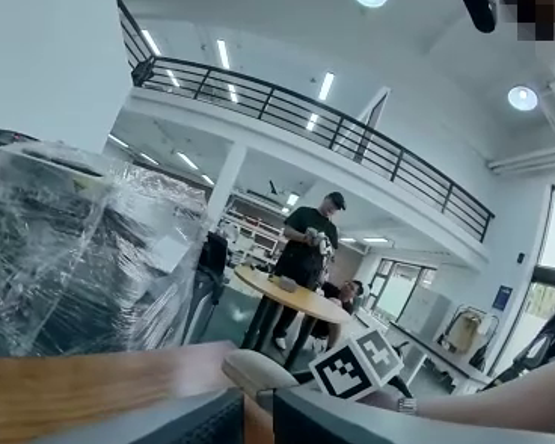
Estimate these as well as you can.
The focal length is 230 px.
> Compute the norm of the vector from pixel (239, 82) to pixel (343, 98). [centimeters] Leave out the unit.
200.4
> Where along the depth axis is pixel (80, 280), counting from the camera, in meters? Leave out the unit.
0.344
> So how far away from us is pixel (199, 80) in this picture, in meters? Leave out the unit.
3.974
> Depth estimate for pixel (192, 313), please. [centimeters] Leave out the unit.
118.1
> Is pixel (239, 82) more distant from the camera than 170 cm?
Yes.
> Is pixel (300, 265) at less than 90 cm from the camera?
No.
